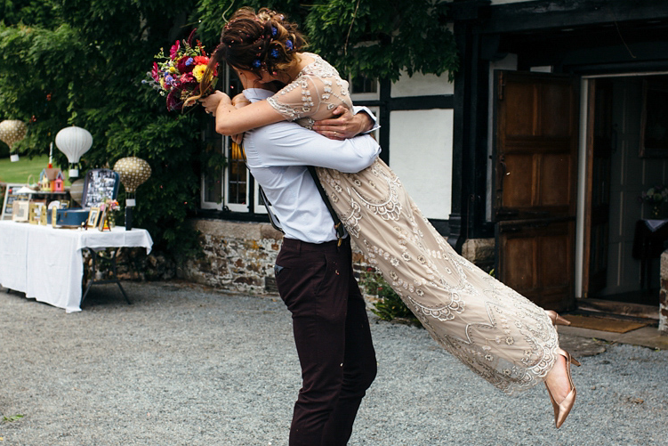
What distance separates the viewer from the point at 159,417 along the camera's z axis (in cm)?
502

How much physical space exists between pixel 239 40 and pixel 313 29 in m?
4.88

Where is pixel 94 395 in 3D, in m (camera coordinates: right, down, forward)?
(-1.50, 1.08, 5.49)

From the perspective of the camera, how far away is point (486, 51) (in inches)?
305

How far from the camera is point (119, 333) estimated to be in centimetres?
747

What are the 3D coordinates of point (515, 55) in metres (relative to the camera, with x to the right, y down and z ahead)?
(1.72, -1.58, 8.26)

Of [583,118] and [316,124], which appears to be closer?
[316,124]

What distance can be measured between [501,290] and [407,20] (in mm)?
4852

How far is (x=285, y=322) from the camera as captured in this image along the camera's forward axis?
803 centimetres

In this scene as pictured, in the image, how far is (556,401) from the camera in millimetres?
3004

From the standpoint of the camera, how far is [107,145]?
383 inches

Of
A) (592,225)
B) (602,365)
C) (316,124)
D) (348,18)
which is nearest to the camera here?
(316,124)

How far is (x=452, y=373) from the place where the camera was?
239 inches

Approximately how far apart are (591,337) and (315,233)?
4757mm

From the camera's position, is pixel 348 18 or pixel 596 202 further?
pixel 596 202

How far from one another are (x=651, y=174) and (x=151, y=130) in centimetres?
547

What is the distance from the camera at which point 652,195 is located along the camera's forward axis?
931 centimetres

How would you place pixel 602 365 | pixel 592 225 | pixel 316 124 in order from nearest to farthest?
pixel 316 124, pixel 602 365, pixel 592 225

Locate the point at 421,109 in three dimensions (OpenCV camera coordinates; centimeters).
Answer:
(82, -106, 823)

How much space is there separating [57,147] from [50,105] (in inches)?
21.9

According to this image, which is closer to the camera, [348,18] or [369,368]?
[369,368]

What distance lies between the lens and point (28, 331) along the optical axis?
7.54 metres

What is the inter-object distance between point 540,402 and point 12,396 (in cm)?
326
